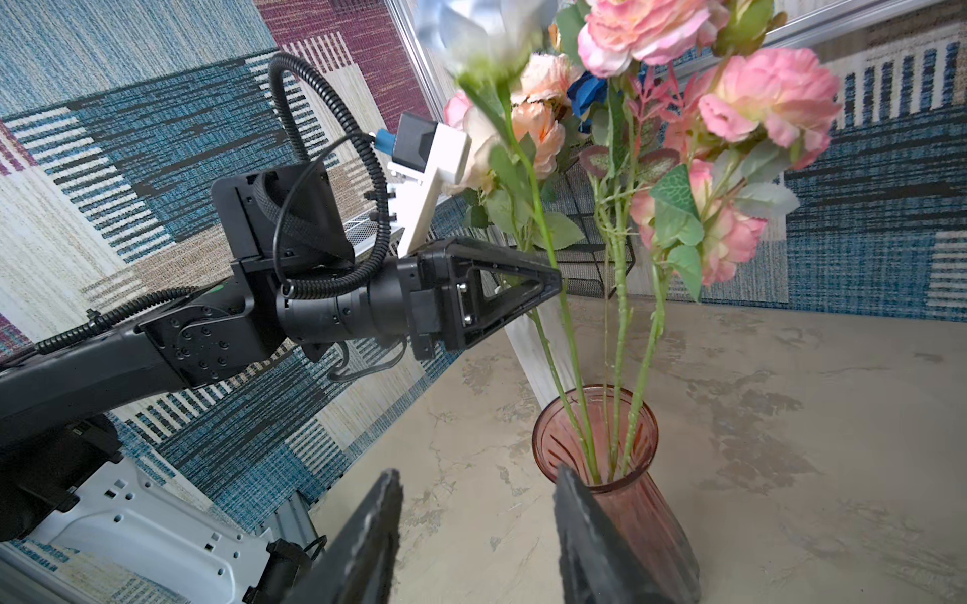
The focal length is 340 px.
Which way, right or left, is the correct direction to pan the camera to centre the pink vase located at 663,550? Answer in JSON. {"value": "right"}
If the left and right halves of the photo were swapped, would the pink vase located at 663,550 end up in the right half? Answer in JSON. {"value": "no"}
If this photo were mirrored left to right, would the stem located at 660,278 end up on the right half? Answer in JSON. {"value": "no"}
